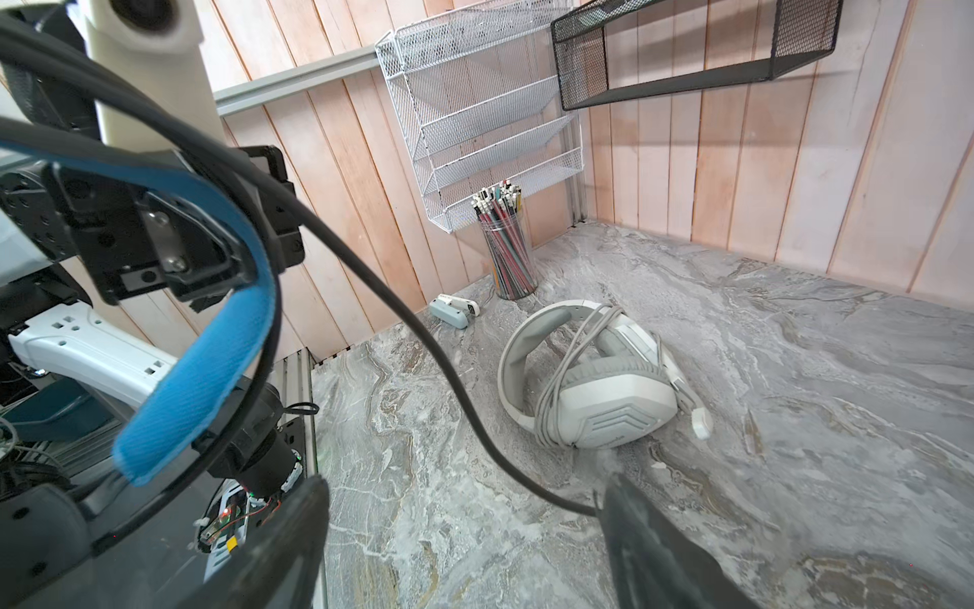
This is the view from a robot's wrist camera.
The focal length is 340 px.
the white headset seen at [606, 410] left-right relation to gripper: Right.
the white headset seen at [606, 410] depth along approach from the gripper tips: 16.1 cm.
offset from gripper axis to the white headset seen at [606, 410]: 12.9 cm to the right and 12.9 cm down.
